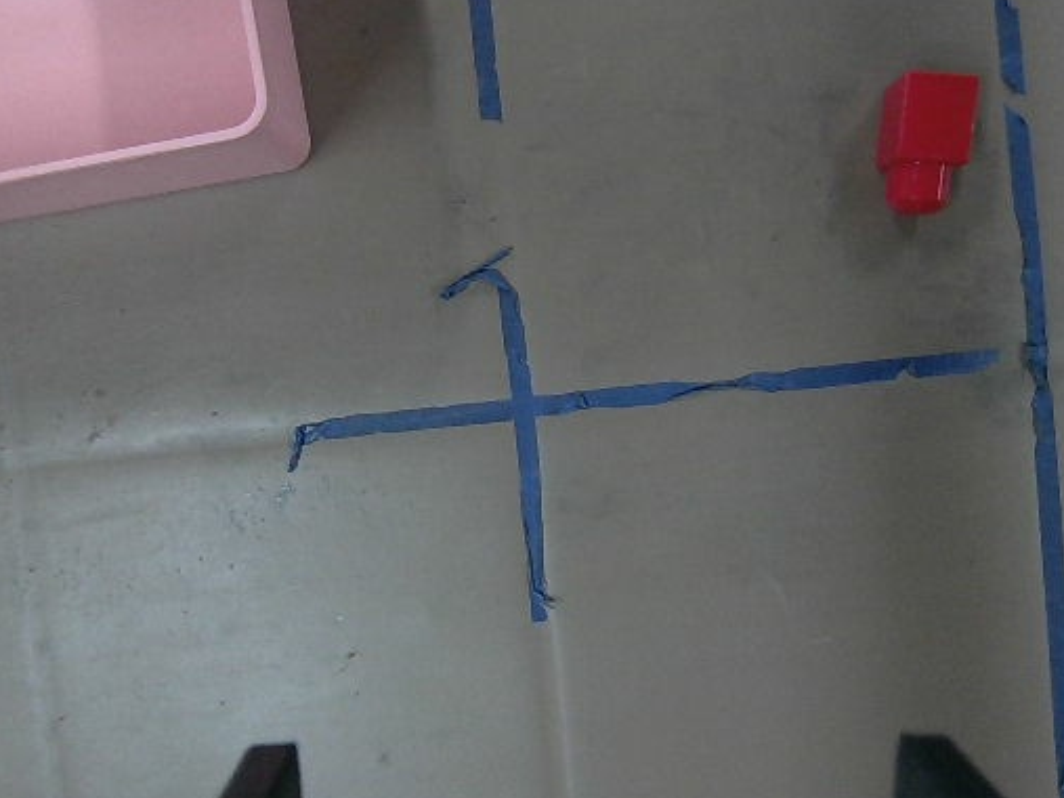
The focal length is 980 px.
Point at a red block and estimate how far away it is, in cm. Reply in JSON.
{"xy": [928, 116], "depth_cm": 41.4}
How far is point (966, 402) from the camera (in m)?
0.452
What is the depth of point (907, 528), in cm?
45.6
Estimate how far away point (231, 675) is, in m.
0.474
